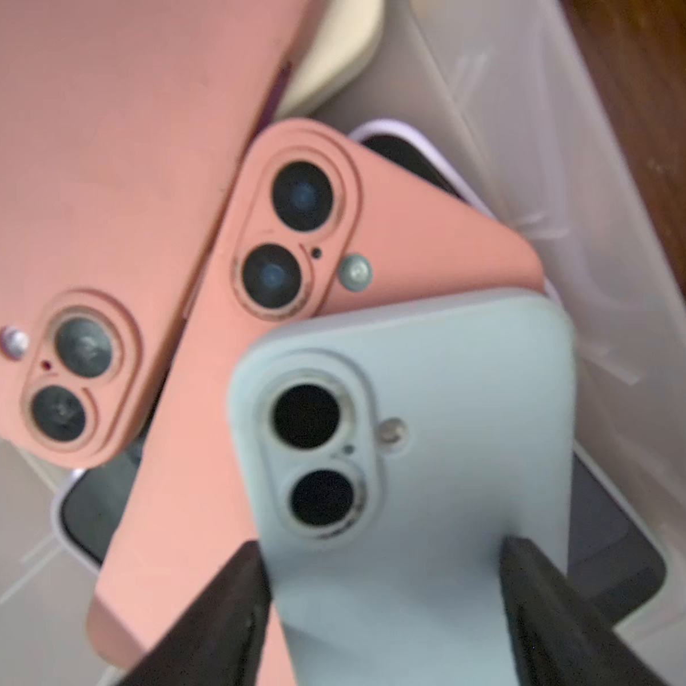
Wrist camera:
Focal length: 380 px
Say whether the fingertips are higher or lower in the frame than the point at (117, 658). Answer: The fingertips are higher in the frame.
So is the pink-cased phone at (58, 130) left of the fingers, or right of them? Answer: Left, I think.
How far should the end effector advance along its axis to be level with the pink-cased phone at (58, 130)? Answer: Around 3.9 centimetres to go.
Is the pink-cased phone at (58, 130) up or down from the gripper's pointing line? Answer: Move up.
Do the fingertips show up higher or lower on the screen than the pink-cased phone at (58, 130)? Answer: In the camera image, the fingertips appear lower than the pink-cased phone at (58, 130).
